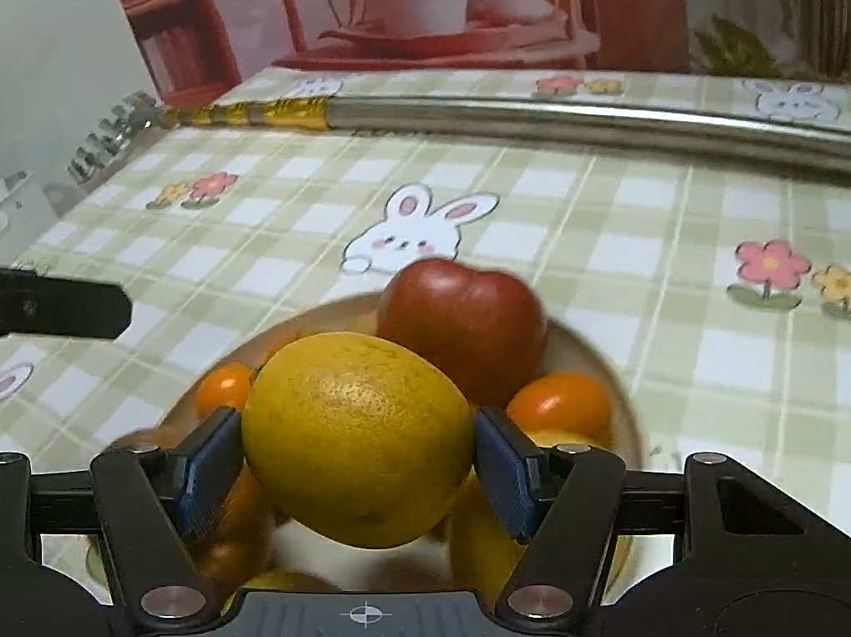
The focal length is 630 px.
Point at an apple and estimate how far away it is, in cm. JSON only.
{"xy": [477, 324], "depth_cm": 21.8}
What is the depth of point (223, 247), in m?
0.42
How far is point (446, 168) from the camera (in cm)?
42.7
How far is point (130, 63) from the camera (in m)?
1.36
